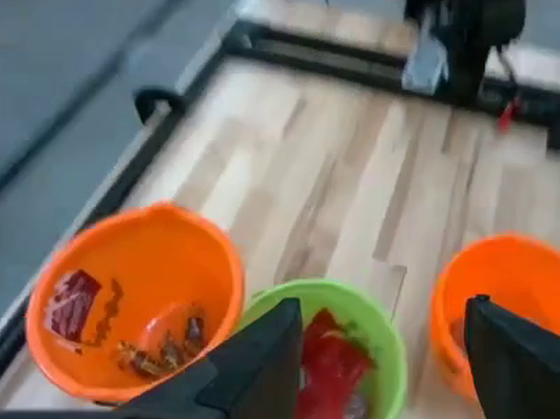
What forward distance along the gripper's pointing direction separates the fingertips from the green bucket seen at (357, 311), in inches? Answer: 10.2
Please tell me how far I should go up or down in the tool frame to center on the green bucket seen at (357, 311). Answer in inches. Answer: down: 5.6
